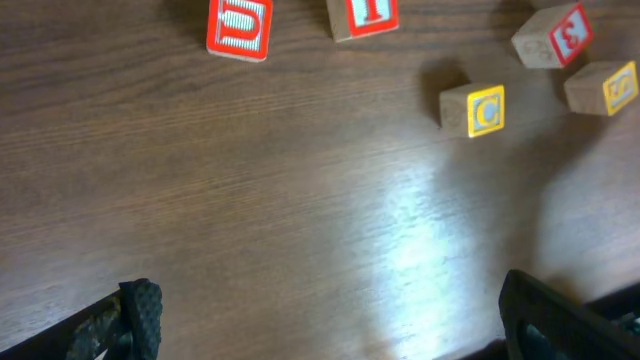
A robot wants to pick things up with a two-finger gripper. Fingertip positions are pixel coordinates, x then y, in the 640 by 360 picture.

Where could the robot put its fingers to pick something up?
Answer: [[454, 158], [474, 52]]

